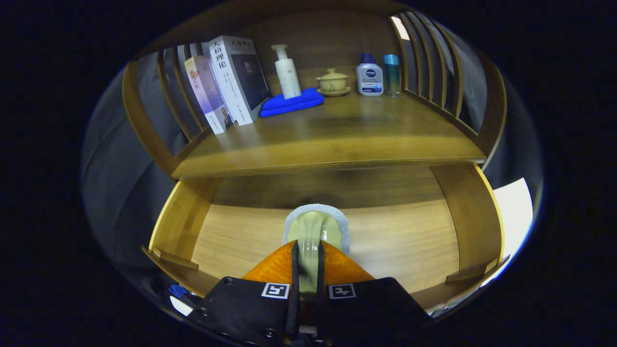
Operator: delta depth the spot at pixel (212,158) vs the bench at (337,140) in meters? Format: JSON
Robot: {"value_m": 0.033}
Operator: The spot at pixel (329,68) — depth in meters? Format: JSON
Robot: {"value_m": 0.326}
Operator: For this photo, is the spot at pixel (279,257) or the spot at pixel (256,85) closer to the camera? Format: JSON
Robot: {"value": "spot at pixel (279,257)"}
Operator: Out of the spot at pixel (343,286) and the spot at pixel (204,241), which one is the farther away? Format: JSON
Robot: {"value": "spot at pixel (204,241)"}
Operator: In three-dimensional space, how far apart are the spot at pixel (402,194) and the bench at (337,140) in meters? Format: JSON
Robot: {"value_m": 0.165}
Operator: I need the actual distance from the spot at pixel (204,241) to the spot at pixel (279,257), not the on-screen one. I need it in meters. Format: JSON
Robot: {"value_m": 0.254}
